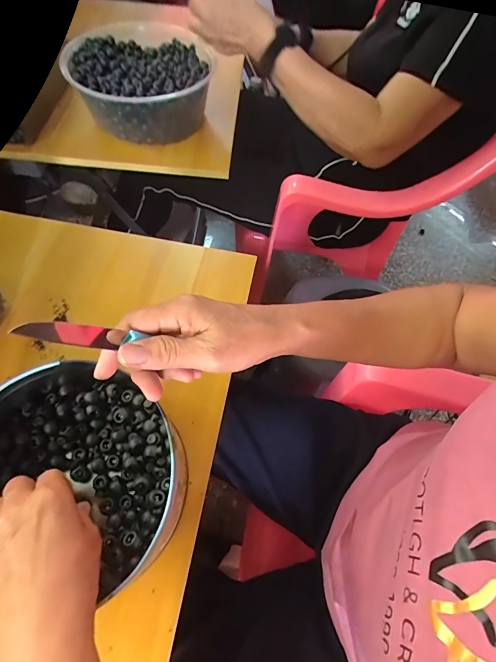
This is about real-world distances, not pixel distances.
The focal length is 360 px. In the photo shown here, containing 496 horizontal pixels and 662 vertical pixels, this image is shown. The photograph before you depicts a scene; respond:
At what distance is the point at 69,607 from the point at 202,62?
738mm

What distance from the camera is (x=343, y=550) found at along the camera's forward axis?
37.0 centimetres

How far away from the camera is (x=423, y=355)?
36.2cm

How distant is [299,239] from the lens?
783mm

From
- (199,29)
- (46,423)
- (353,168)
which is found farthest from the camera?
(353,168)

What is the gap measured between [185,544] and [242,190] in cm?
87.5

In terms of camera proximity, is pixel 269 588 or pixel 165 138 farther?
pixel 165 138

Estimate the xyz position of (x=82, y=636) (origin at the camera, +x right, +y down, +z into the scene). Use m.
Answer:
(-0.096, 0.176, 0.206)

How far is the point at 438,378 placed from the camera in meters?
0.428

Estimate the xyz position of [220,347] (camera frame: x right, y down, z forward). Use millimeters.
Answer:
(-20, 12, 258)

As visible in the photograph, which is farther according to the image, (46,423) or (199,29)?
(199,29)

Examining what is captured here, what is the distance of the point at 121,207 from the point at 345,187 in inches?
20.79

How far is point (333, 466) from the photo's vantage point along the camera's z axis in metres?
0.491

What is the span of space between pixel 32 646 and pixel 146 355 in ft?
0.560

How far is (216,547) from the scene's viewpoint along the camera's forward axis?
757 mm

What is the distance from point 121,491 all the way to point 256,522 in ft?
0.913

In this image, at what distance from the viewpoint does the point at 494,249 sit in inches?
45.67

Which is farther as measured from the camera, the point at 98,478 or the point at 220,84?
the point at 220,84

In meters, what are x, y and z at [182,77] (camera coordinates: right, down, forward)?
(-0.105, -0.410, 0.575)

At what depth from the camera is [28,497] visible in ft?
0.842

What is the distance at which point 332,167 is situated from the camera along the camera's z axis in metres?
0.685

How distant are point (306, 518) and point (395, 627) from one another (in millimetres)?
258

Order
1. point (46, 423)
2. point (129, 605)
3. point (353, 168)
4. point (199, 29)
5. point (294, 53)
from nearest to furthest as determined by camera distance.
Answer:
point (129, 605) < point (46, 423) < point (294, 53) < point (199, 29) < point (353, 168)
